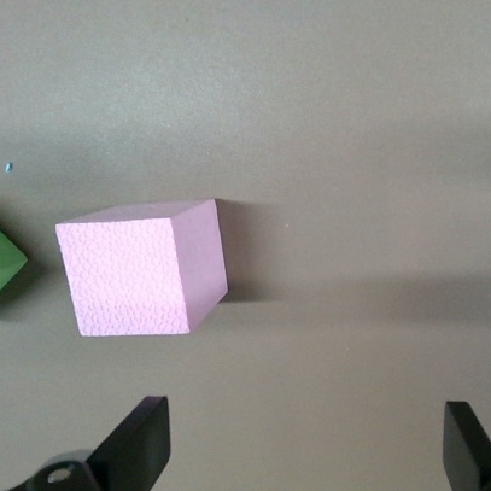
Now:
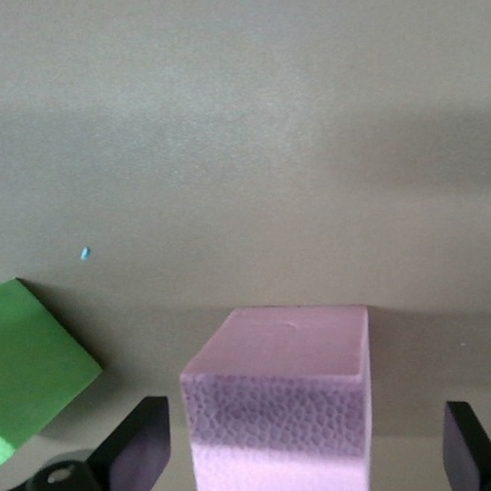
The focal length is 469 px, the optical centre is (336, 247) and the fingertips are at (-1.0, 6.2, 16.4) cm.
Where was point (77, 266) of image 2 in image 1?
[3, 178]
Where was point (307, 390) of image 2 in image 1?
[137, 230]
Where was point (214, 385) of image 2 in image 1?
[77, 230]
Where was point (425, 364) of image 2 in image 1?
[263, 243]
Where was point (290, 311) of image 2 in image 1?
[156, 202]
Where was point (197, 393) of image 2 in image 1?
[67, 237]
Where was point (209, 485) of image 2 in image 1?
[82, 307]
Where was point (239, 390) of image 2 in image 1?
[94, 233]
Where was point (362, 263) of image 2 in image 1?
[210, 167]
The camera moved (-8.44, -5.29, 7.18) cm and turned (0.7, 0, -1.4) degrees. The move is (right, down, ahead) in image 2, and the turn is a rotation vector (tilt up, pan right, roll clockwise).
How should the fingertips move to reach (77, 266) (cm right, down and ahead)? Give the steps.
In image 1: (3, 178)
Lens distortion: small
With the camera's turn undone = (3, 178) rotated by (-0.7, 0, 1.4) degrees = (5, 176)
Shift in y = 176 - 266 = -90 px
Pixels from centre = 176 - 247 = -71 px
Depth = (focal length * move down - pixels from centre * move ahead) / shift = (469 * (-5.29) - (-71) * 7.18) / (-90) = (-2481.01 - (-509.78)) / (-90) = -1971.23 / (-90) = 21.9 cm
Right of the camera = (x - centre x) * depth / focal length = (77 - 336) * 21.9 / 469 = -12.1 cm
Down from the camera = (y - centre y) * depth / focal length = (266 - 247) * 21.9 / 469 = 0.9 cm
Offset = (right, down, depth) - fingertips = (-12.1, 0.9, 21.9) - (-1.0, 6.2, 16.4) = (-11.1, -5.3, 5.5) cm
Between the fingers? no
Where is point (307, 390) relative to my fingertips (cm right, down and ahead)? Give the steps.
In image 1: (137, 230)
Lens distortion: small
With the camera's turn undone = (137, 230) rotated by (-0.7, 0, 1.4) degrees = (137, 231)
Shift in x = 137 - 307 = -170 px
Pixels from centre = 137 - 336 = -199 px
Depth = (focal length * move right - pixels from centre * move ahead) / shift = (469 * (-8.44) - (-199) * 7.18) / (-170) = (-3958.36 - (-1428.82)) / (-170) = -2529.54 / (-170) = 14.9 cm
Right of the camera = (x - centre x) * depth / focal length = (307 - 336) * 14.9 / 469 = -0.9 cm
Down from the camera = (y - centre y) * depth / focal length = (390 - 247) * 14.9 / 469 = 4.5 cm
Offset = (right, down, depth) - fingertips = (-0.9, 4.5, 14.9) - (-1.0, 6.2, 16.4) = (0.1, -1.7, -1.5) cm
Between the fingers? no
